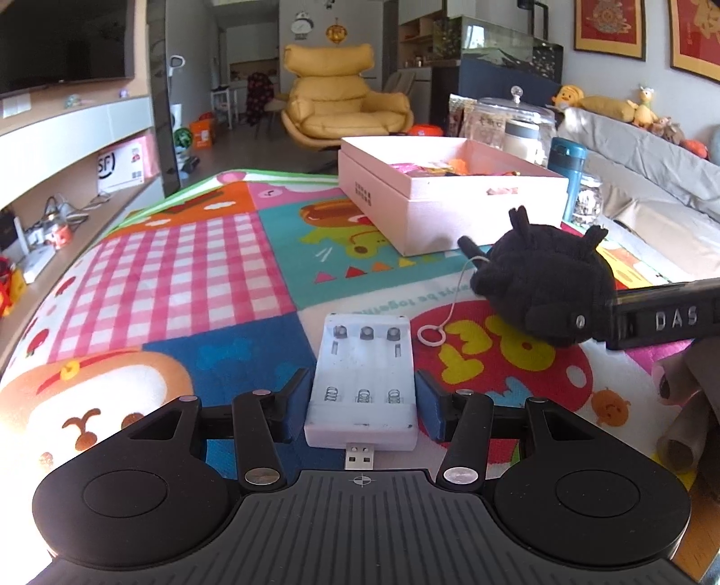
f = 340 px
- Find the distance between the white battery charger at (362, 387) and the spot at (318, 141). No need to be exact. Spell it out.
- one hundred seventy-six centimetres
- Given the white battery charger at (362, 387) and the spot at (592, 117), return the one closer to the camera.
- the white battery charger at (362, 387)
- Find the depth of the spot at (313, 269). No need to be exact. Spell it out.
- twenty-six centimetres
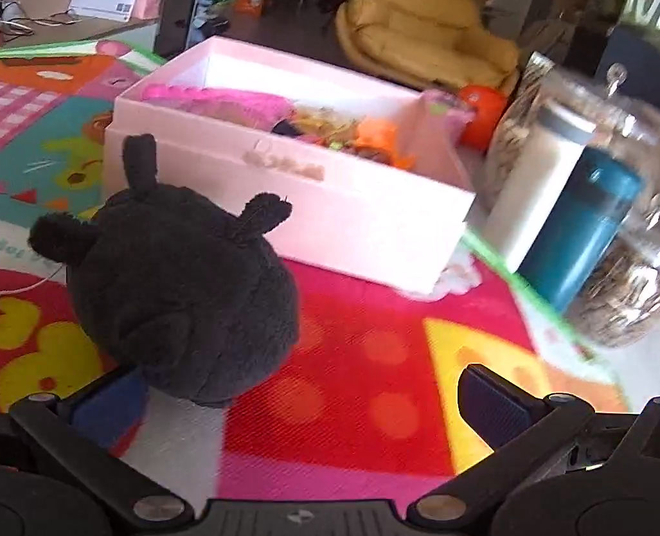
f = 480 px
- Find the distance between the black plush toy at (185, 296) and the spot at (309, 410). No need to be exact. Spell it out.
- eight centimetres
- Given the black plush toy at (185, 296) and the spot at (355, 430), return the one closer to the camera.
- the black plush toy at (185, 296)
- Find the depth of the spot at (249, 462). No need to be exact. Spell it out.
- sixteen centimetres
